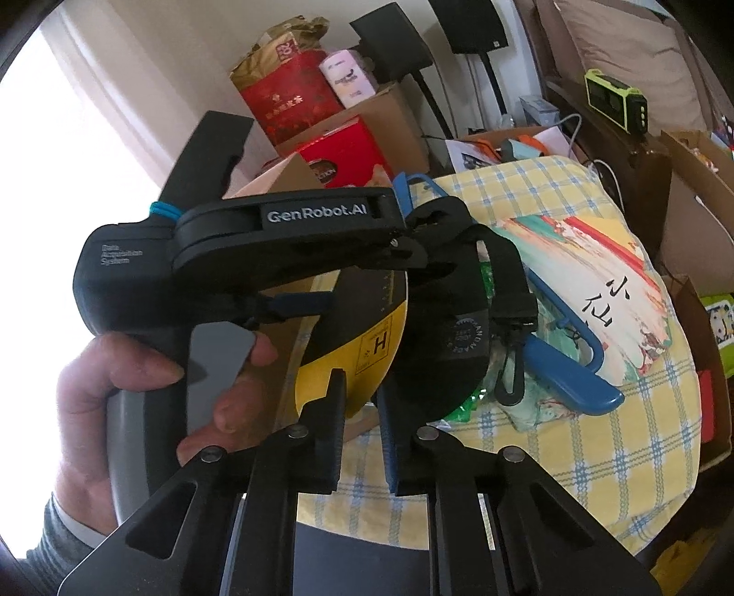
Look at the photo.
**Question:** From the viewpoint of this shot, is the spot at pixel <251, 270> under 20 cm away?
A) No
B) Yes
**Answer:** B

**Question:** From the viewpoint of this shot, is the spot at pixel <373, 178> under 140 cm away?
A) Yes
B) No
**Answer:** A

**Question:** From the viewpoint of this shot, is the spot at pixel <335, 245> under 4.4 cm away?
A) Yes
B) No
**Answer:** B

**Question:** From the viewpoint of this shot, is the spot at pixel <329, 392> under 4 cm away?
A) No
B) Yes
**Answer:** A

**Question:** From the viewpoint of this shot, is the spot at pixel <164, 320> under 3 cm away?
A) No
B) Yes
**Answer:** A

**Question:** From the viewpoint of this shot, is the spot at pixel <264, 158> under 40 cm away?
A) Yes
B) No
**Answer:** B

